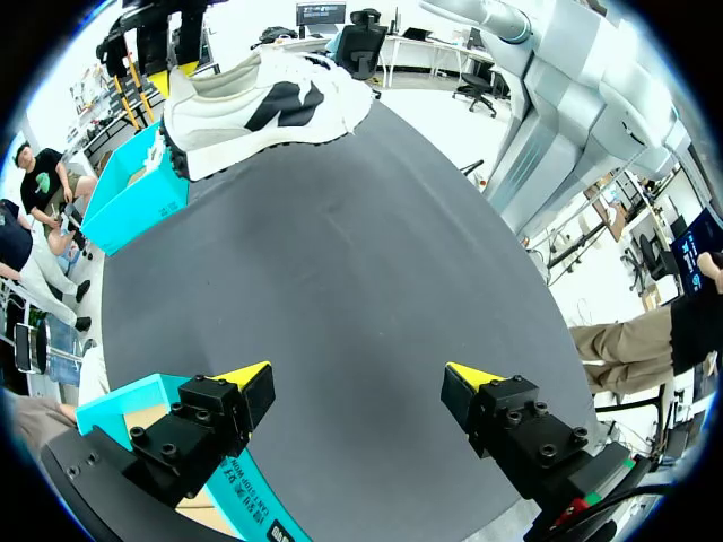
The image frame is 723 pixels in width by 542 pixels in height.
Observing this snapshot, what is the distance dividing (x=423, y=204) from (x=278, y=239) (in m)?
0.296

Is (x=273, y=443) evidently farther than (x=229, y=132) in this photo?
Yes

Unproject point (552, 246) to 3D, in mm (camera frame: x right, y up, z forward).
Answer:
(1473, 229, 1370)

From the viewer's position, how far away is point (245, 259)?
393mm

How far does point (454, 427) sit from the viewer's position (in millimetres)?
299

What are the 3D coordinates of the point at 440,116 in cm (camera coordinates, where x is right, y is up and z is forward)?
(85.7, 170.7, 202.8)

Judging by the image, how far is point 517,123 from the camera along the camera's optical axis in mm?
548

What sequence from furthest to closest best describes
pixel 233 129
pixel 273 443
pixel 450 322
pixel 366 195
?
pixel 366 195
pixel 450 322
pixel 273 443
pixel 233 129

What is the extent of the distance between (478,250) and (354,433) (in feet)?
1.304

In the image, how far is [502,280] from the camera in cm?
41.0

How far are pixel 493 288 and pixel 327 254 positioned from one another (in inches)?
12.35

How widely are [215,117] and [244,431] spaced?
240 millimetres

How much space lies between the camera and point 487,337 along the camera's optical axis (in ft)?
1.190

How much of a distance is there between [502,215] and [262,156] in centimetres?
81.5

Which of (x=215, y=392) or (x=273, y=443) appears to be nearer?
(x=215, y=392)

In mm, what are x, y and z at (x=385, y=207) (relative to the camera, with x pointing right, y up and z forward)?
(52, 138, 459)

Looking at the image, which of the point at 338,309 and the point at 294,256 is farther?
the point at 294,256

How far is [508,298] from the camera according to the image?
15.55 inches

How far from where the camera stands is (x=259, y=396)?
0.085 m

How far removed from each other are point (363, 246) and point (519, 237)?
0.746 m

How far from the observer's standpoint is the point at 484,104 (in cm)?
249.0

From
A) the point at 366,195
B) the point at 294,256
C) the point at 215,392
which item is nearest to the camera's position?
the point at 215,392

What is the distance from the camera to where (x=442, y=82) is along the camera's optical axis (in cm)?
267.8
